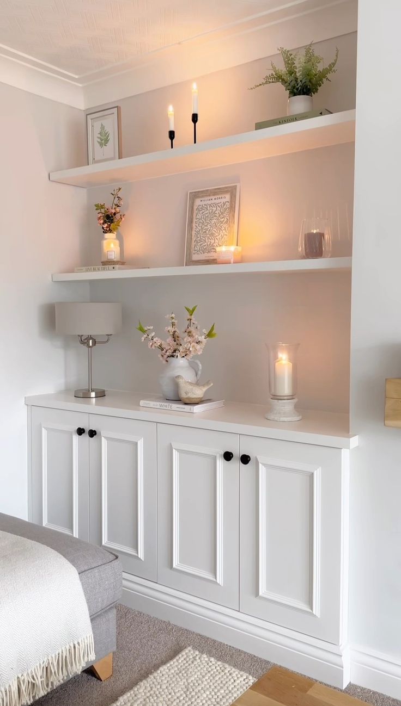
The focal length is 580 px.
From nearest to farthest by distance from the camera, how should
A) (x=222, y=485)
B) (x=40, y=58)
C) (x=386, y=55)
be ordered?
(x=386, y=55)
(x=222, y=485)
(x=40, y=58)

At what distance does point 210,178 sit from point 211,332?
76 cm

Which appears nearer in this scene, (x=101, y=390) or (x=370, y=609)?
(x=370, y=609)

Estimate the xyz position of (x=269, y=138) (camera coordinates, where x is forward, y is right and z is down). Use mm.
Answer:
(2236, 267, -823)

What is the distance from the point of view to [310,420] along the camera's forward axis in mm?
2232

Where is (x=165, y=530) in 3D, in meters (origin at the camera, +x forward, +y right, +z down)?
(2.44, -0.15, 0.74)

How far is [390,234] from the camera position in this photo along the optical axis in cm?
189

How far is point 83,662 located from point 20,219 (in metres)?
2.04

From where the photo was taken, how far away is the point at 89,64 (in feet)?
9.25

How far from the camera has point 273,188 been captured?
99.4 inches

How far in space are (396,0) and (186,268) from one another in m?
1.21

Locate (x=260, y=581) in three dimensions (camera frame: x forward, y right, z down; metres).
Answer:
(2.15, 0.22, 0.84)

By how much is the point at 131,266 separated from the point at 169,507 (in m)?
1.21

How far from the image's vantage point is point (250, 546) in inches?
85.8

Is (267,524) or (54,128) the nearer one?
(267,524)

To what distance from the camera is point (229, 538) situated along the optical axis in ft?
7.35

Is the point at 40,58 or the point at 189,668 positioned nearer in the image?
the point at 189,668

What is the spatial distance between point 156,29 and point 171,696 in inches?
101

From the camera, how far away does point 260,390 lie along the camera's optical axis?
2625mm

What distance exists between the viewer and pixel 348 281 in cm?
234

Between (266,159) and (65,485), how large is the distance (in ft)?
5.85

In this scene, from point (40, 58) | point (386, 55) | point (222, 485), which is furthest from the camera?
point (40, 58)

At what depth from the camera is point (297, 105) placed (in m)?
2.27
